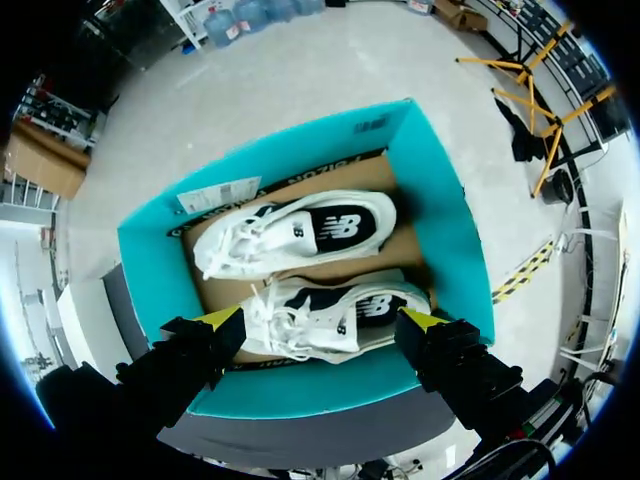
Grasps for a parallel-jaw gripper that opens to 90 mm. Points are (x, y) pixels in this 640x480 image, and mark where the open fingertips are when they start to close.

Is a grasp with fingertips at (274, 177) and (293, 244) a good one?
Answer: No

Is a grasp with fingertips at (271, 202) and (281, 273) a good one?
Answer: Yes

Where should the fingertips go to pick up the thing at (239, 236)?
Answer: [[267, 202], [282, 272]]

